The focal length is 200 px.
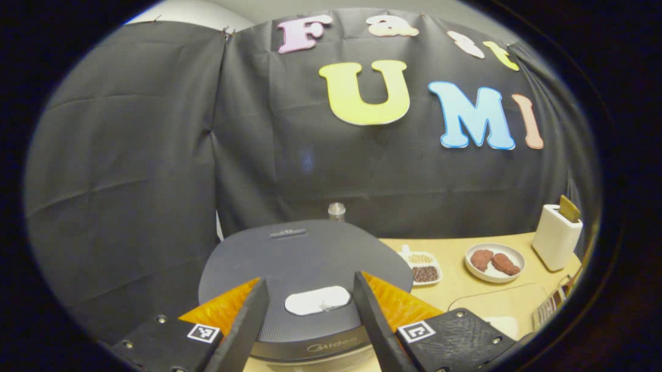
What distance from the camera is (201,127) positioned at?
28.94 inches

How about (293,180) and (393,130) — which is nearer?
(393,130)

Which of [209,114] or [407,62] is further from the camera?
[209,114]

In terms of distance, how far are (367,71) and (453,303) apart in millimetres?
900

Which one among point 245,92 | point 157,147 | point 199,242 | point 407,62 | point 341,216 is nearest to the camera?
point 341,216

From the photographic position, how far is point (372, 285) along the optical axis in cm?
12.3

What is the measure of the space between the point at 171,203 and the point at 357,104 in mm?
854

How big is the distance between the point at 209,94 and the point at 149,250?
89.6 centimetres

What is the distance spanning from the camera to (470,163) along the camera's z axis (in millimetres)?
598

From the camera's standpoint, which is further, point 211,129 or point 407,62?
point 211,129

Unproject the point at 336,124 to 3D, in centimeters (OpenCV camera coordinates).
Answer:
(2.5, -26.0, 69.1)

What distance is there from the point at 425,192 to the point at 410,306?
25.33 inches

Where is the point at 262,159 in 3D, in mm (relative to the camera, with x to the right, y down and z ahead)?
(-286, -128, 777)

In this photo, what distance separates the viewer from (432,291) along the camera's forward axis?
36.4 centimetres

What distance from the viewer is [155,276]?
0.44 meters

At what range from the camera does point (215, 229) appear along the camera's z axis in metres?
0.77

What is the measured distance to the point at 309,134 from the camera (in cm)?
72.0

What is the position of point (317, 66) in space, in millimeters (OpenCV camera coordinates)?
(-42, -594, 696)

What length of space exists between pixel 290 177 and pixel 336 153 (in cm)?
21.1

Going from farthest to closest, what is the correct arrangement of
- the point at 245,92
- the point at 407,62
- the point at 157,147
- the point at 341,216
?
the point at 245,92
the point at 407,62
the point at 157,147
the point at 341,216

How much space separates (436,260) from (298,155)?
2.134 feet

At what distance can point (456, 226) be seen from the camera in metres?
0.64

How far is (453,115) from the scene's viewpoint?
0.59 metres
